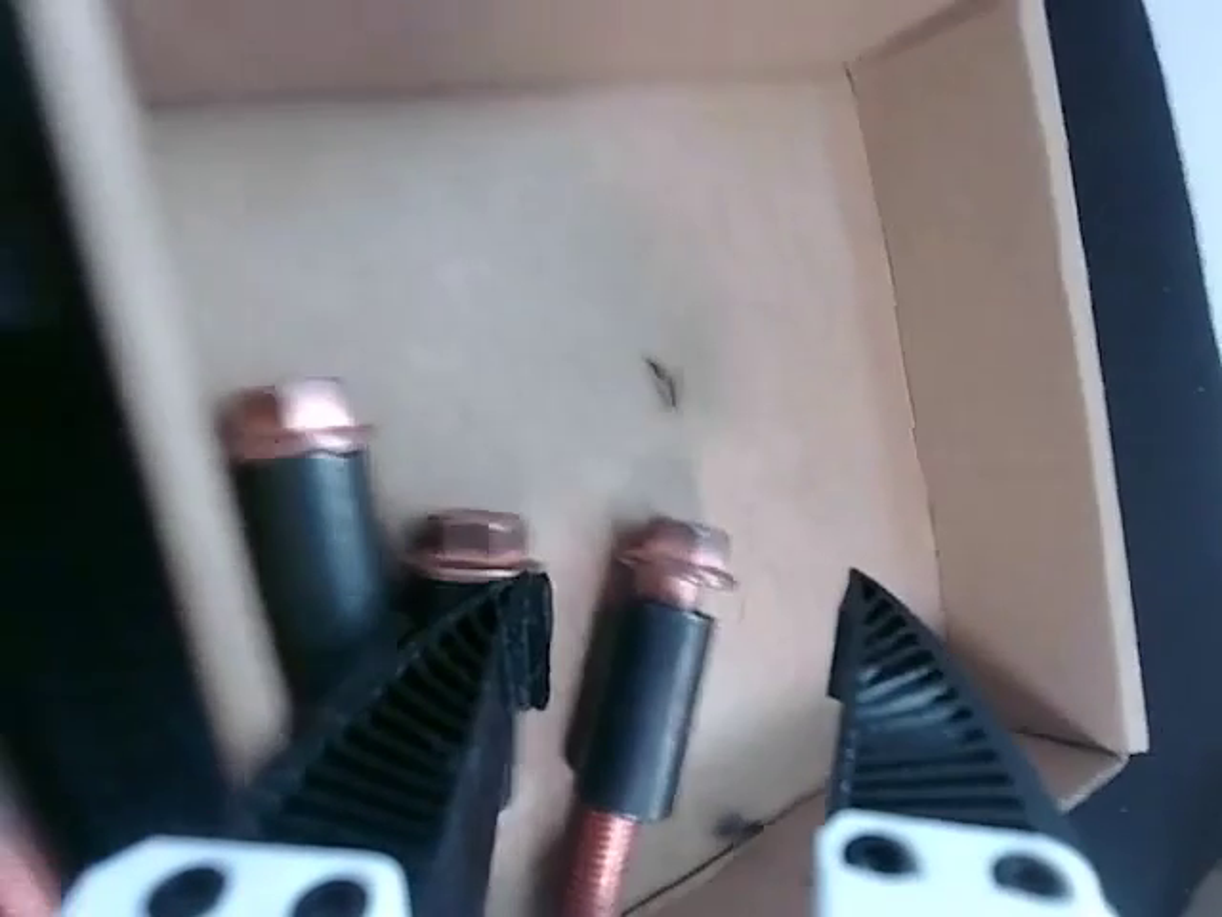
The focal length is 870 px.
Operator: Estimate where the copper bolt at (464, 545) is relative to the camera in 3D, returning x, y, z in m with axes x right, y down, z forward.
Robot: -0.021, 0.016, 0.135
